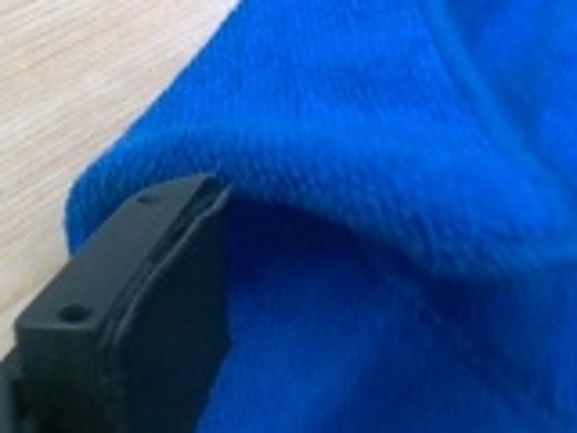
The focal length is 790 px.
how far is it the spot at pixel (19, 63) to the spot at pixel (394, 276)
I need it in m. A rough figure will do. 0.12
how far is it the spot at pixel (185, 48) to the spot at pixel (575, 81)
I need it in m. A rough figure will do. 0.10
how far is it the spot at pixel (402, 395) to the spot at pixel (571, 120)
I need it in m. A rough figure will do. 0.07
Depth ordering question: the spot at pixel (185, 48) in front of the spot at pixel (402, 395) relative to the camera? nope
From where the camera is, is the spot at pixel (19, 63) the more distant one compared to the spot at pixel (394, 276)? yep
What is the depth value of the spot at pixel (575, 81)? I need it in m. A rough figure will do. 0.16
